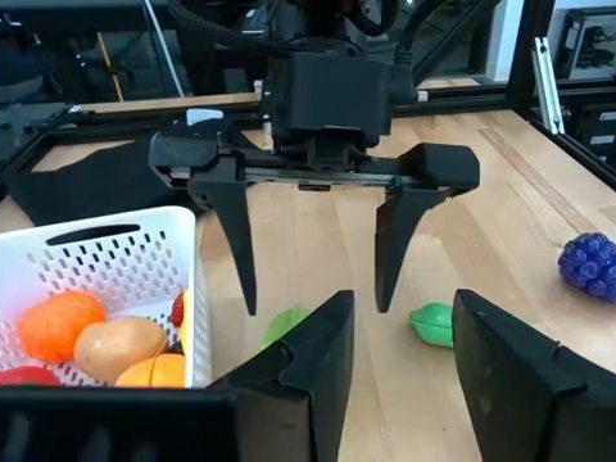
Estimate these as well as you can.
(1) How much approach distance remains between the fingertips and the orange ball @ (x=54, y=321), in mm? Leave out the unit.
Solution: 148
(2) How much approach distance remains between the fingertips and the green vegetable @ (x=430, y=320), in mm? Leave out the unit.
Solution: 168
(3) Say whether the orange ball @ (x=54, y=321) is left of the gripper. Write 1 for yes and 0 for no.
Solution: 1
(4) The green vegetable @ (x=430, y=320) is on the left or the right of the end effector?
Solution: right
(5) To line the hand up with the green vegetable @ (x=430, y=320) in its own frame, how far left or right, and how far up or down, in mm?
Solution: right 38; down 107
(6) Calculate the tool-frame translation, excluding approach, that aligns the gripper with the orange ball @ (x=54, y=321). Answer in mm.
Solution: left 223; down 97
